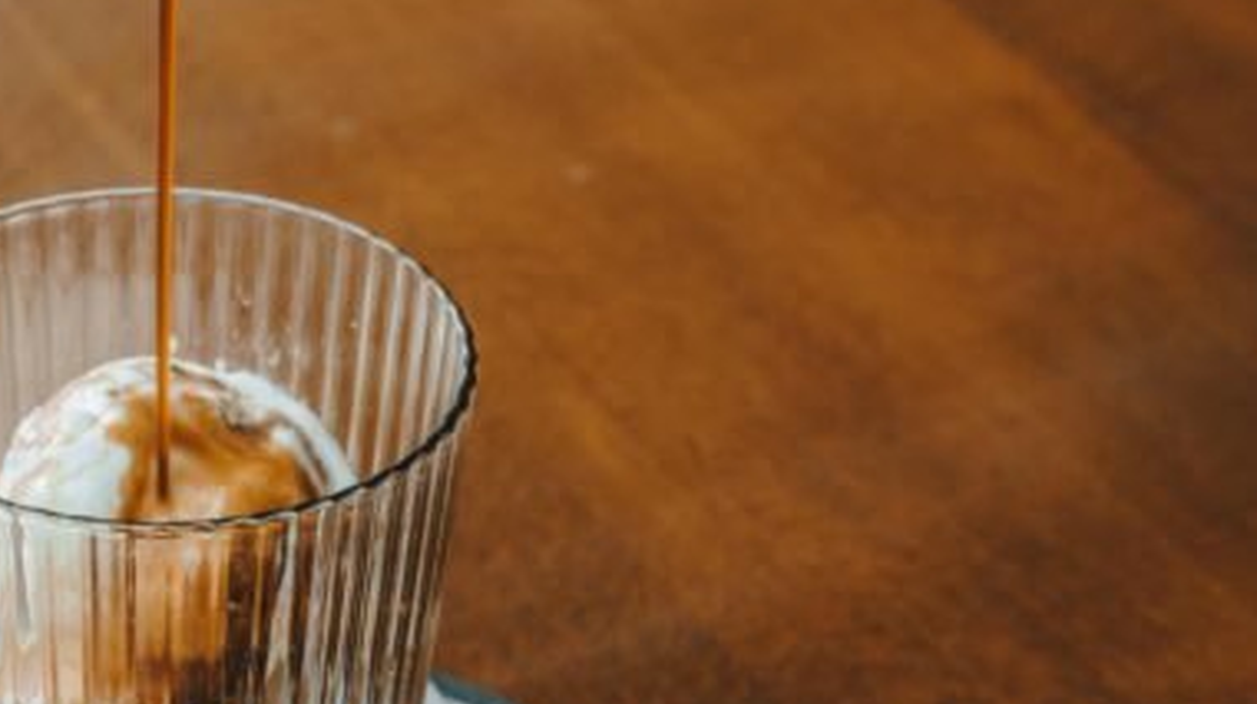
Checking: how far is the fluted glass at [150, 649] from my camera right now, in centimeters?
roughly 67.0cm
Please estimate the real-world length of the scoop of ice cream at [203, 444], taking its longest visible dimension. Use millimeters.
roughly 44mm
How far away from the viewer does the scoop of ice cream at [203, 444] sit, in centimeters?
roughly 70.2cm
